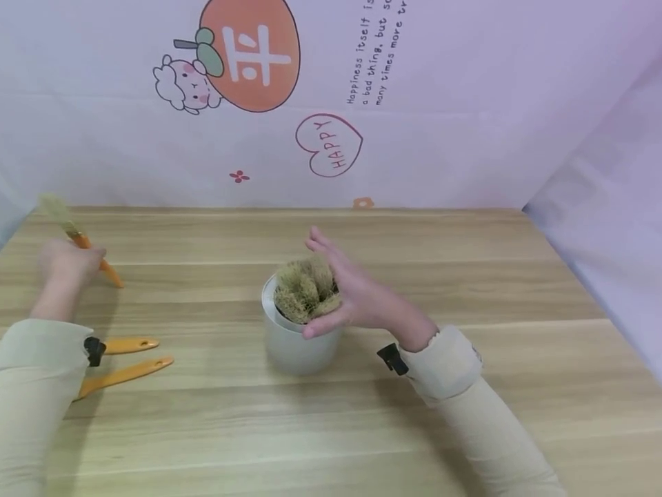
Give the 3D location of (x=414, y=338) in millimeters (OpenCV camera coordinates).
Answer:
(80, 96, 319)

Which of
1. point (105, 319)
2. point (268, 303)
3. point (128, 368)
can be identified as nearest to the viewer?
point (268, 303)

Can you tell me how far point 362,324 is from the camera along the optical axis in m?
0.329

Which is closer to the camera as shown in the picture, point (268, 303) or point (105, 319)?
point (268, 303)

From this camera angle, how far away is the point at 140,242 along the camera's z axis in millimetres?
561

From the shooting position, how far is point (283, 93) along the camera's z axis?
45.8 cm

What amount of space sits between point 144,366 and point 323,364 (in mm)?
232

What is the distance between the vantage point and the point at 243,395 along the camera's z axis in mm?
409

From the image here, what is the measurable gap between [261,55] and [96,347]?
436mm

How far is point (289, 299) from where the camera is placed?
315mm

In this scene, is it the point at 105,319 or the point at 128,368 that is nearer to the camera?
the point at 128,368

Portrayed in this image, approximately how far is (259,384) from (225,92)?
440mm

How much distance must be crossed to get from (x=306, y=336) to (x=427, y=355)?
117 millimetres

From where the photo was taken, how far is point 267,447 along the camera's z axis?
1.204ft

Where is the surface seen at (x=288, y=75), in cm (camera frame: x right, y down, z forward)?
(-5.7, -25.7, 43.7)

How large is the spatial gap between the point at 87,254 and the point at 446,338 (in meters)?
0.427

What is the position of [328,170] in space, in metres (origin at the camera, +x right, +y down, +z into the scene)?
(-0.005, -0.157, 0.591)

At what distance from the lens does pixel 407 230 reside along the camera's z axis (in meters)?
0.643

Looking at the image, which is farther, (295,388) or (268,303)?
(295,388)

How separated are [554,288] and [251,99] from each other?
0.595 m

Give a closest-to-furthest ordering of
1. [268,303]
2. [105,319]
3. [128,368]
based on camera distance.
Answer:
[268,303] < [128,368] < [105,319]

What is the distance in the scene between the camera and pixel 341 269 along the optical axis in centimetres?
34.5

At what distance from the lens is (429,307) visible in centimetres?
54.4
